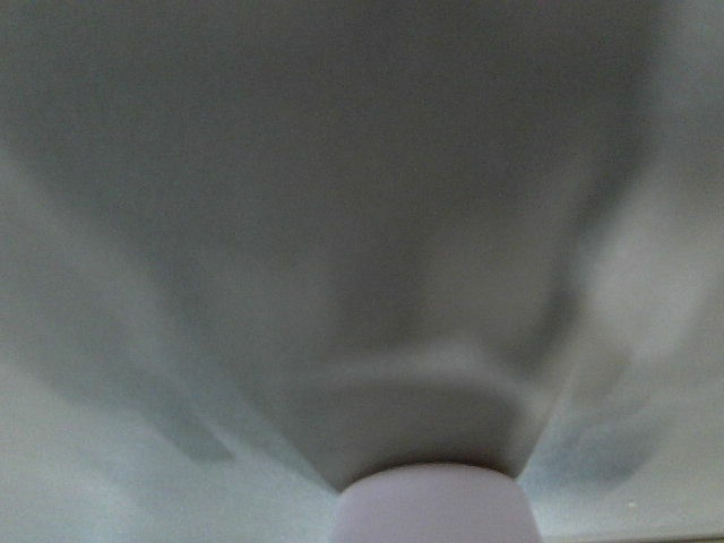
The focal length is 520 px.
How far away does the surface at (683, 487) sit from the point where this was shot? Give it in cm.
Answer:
16.8cm
